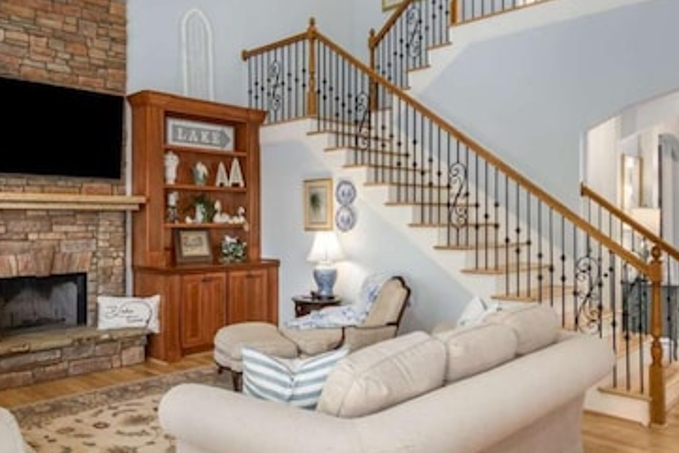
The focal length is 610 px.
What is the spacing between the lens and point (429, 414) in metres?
1.98

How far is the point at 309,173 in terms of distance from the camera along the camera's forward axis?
20.9 feet

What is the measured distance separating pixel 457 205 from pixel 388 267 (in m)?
1.05

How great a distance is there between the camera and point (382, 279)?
5.45m

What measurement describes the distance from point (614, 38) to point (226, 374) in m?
4.30

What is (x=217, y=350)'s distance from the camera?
4.55 meters

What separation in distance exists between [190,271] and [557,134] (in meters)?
3.60

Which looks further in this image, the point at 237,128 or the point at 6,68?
the point at 237,128

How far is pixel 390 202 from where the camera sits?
580 cm

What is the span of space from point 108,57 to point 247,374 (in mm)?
4574

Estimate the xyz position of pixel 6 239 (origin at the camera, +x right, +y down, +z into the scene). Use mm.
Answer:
(-2900, 116, 5044)

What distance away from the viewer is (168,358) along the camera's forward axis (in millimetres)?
5569

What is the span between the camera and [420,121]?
669 cm

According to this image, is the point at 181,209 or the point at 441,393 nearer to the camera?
the point at 441,393

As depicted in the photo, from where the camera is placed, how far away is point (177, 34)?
21.1 feet

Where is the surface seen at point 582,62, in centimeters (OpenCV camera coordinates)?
(207, -142, 551)

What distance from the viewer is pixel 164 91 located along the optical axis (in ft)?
20.6

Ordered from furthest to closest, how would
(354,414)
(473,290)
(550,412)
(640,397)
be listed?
(473,290) > (640,397) > (550,412) > (354,414)

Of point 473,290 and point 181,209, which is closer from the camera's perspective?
point 473,290

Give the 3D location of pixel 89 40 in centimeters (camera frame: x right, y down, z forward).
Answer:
(-241, -179, 562)

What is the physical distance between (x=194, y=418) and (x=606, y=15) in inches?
193

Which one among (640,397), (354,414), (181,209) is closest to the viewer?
(354,414)

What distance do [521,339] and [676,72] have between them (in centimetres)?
332
